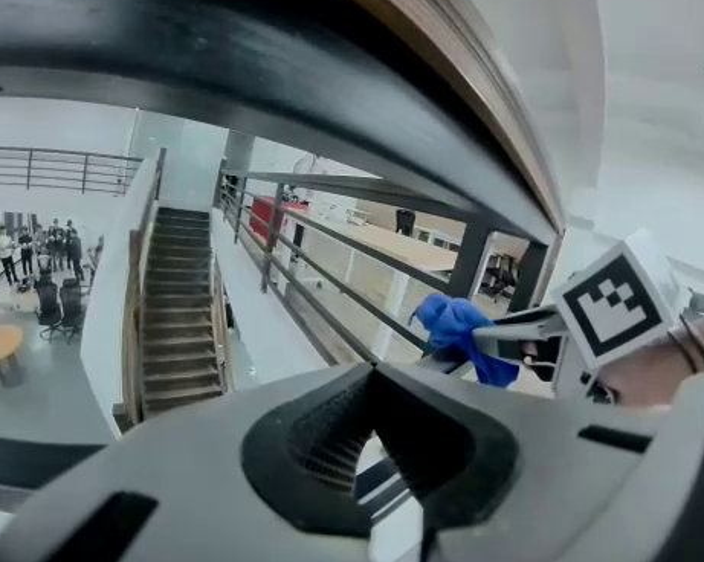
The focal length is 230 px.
- Locate the cloth with one point. If something is missing from the image, reply can't see it.
- (455, 329)
